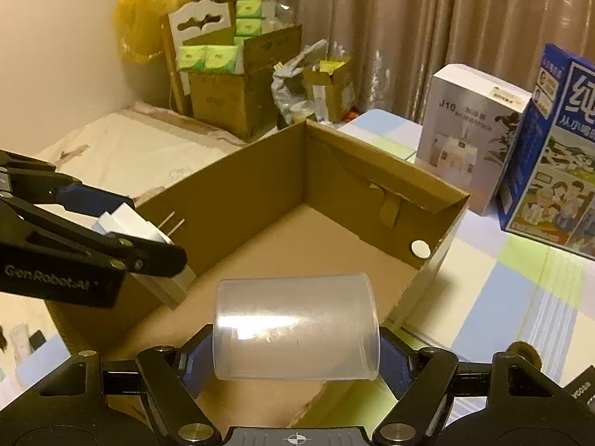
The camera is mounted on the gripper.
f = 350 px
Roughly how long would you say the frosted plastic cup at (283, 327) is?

6.3 centimeters

